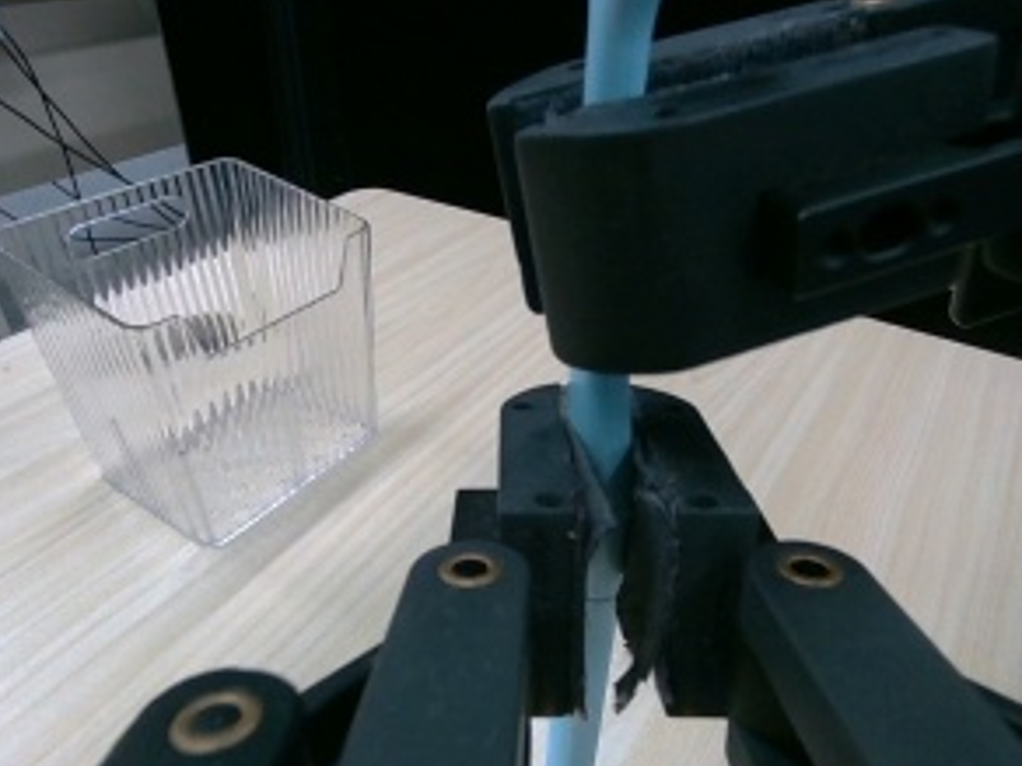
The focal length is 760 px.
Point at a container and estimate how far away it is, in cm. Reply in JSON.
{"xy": [190, 278], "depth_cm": 34.1}
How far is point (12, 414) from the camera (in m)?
0.362
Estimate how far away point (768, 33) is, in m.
0.074
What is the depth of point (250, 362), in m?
0.275
